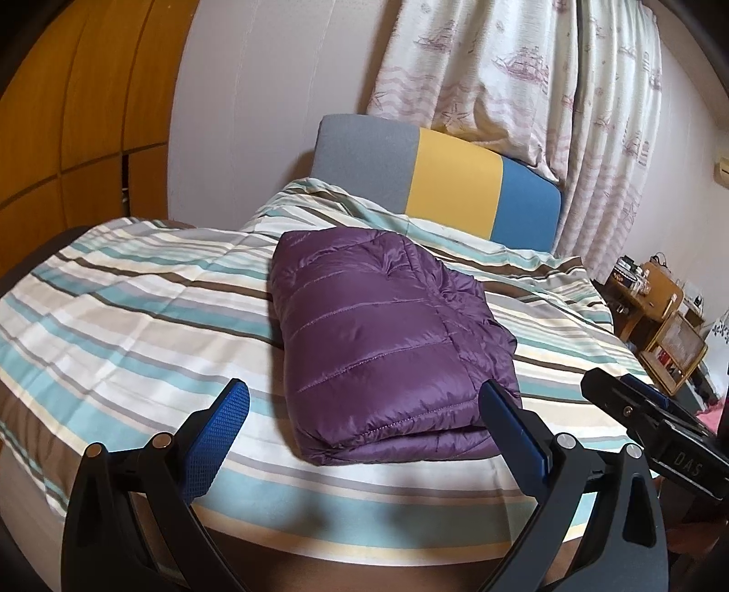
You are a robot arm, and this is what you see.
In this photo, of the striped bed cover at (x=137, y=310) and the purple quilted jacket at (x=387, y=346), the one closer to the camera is the purple quilted jacket.
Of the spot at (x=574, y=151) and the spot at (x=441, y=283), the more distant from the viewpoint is the spot at (x=574, y=151).
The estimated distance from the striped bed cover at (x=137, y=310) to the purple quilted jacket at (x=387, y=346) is 34.6 cm.
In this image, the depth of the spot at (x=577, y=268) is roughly 91.9 cm.
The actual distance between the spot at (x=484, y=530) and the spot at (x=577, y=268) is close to 113.2 cm.
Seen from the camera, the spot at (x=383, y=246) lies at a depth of 36.4 cm.
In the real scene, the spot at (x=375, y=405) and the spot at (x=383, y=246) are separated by 22.8 cm, point to point.
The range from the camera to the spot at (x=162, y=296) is 33.5 cm.
